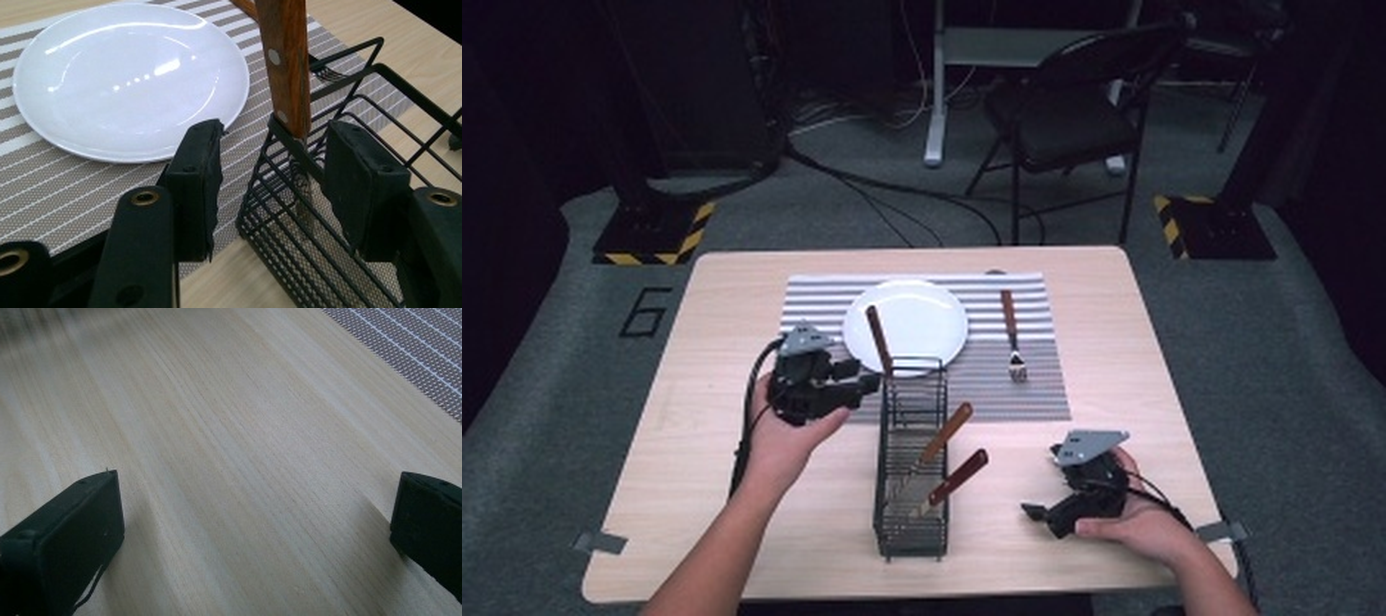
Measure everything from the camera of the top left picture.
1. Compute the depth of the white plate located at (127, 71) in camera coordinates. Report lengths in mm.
303mm
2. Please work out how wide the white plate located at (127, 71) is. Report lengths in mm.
196mm
